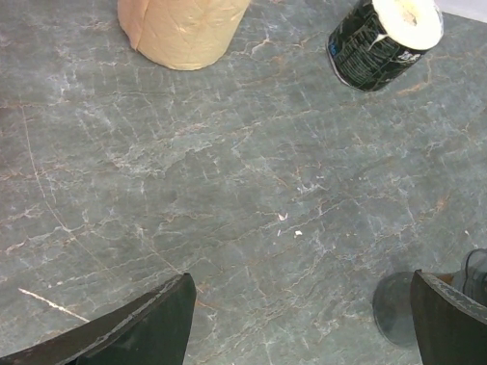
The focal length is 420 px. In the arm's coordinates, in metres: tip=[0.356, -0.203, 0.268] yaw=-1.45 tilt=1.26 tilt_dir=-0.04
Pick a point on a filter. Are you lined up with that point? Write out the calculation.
Filter: at (387, 33)
Going straight down, the gripper lands at: (170, 341)
Error right in the image ~ 0.178 m
Error up in the image ~ 0.331 m
Image right, in the arm's axes = (cos(yaw), sin(yaw)) = (cos(-1.45), sin(-1.45)) = (0.121, -0.993)
Image up, in the arm's axes = (-sin(yaw), cos(yaw)) = (0.993, 0.121)
Move = error right * image right + error up * image up = 0.178 * (0.121, -0.993) + 0.331 * (0.993, 0.121) = (0.350, -0.137) m
Target = tip + move = (0.356, -0.203) + (0.350, -0.137) = (0.706, -0.340) m
Length of the move = sqrt(0.350**2 + (-0.137)**2) = 0.376 m
Lined up (within 0.02 m)? 0.376 >= 0.02, so no
